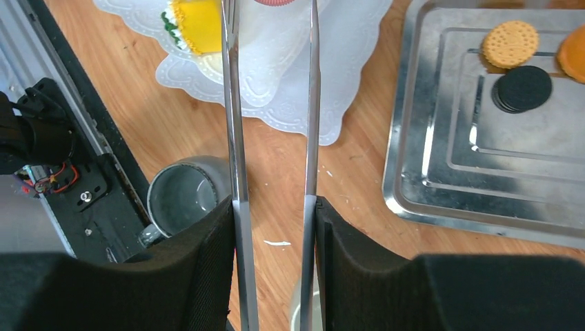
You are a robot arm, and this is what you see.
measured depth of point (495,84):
31.4 cm
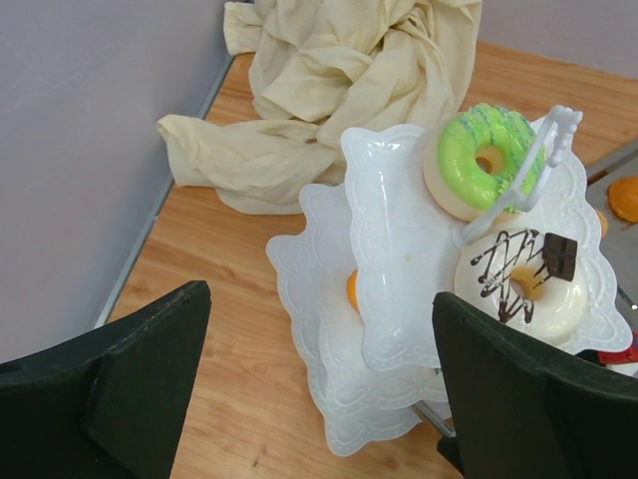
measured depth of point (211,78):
62.1 cm
